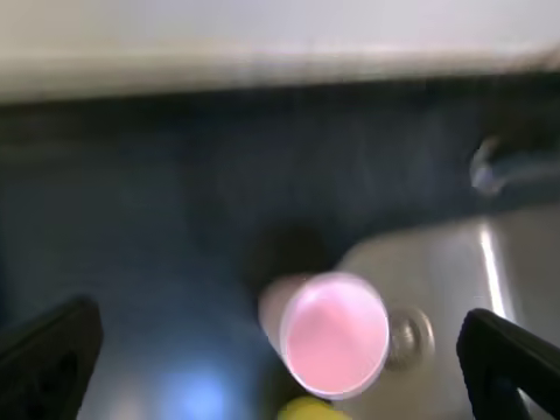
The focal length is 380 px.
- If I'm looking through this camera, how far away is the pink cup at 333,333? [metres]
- Depth: 0.256 metres.
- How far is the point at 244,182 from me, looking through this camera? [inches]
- About 12.1 inches from the camera.
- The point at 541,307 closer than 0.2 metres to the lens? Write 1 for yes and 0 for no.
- 0
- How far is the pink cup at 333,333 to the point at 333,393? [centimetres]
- Roughly 3.8 centimetres.
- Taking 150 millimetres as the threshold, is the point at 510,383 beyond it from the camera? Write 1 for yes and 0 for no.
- 0
